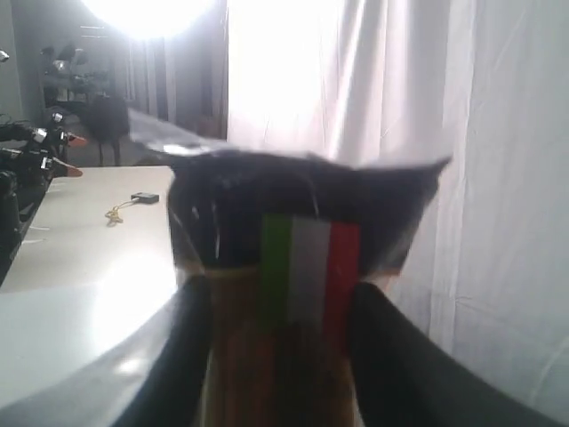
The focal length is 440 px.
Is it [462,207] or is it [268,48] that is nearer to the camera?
[462,207]

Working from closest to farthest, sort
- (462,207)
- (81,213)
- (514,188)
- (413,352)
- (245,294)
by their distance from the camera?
(413,352), (245,294), (514,188), (462,207), (81,213)

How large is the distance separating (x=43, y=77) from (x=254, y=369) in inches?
153.18

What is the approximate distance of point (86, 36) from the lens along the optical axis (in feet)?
11.103

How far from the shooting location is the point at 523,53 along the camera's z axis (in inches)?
24.86

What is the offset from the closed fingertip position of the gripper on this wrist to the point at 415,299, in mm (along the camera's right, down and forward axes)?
(267, 180, 769)

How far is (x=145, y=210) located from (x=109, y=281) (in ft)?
2.015

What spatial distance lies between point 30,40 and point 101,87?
61.3 centimetres

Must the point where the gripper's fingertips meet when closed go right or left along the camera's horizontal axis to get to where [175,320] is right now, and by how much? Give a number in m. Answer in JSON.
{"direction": "left", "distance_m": 0.022}

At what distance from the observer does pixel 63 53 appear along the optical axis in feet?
11.162

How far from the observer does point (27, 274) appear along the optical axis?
102.1 cm

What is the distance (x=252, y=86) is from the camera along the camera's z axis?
1822 millimetres

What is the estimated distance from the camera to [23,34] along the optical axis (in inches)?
128.32

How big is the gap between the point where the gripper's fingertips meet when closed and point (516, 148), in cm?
63.8

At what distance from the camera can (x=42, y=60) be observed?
11.155 ft

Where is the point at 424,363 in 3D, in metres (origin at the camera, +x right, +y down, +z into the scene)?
(0.025, 0.030, 0.079)

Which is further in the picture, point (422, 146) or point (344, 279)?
point (422, 146)

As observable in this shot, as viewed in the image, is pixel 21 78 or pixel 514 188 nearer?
pixel 514 188

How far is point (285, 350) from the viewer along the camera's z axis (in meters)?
0.108

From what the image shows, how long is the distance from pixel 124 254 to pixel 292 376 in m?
1.122

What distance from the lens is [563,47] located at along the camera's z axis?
574mm

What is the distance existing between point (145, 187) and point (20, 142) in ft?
1.800

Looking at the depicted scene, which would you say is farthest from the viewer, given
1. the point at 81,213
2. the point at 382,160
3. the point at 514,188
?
the point at 81,213

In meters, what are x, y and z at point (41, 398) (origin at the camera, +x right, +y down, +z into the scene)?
(-0.035, 0.029, 0.063)

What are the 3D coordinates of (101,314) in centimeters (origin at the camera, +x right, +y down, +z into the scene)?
(-34.5, 22.8, 83.8)

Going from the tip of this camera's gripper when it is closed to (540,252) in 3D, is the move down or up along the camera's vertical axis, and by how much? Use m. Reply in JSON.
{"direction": "down", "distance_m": 0.049}

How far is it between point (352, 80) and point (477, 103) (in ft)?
1.279
